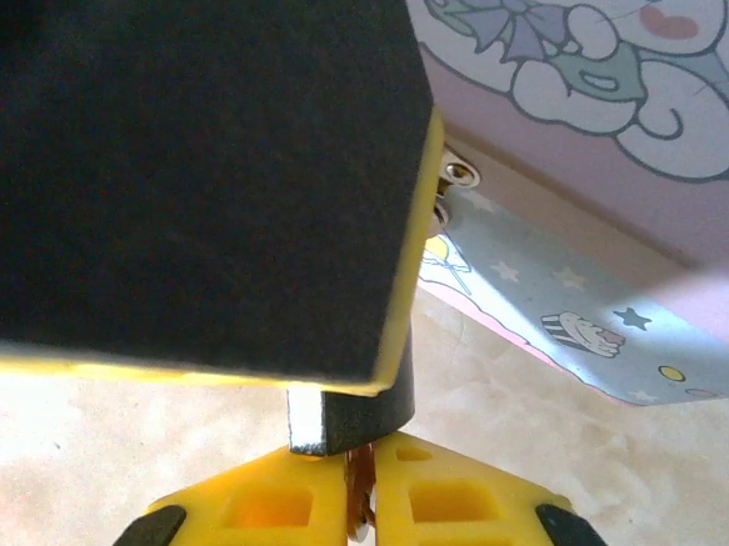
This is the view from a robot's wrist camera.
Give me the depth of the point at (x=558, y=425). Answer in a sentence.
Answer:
Relative to the camera, the point at (x=558, y=425) sits at a depth of 15.5 centimetres.
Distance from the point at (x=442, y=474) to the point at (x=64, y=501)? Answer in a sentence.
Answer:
The vector from the point at (x=64, y=501) to the point at (x=442, y=474) has a length of 11.7 centimetres.
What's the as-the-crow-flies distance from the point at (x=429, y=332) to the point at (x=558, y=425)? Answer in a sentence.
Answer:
The distance separating the point at (x=429, y=332) and the point at (x=558, y=425) is roughly 5.0 centimetres.
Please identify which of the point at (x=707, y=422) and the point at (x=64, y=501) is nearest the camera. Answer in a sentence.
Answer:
Looking at the point at (x=707, y=422) and the point at (x=64, y=501), the camera sits closer to the point at (x=64, y=501).
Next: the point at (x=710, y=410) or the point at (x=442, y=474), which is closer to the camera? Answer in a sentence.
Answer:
Comparing the point at (x=710, y=410) with the point at (x=442, y=474), the nearer to the camera is the point at (x=442, y=474).
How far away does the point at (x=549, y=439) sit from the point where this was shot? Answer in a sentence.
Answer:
Seen from the camera, the point at (x=549, y=439) lies at a depth of 15.4 centimetres.
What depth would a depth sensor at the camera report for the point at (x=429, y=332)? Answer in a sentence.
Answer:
The camera depth at the point at (x=429, y=332) is 15.6 centimetres.
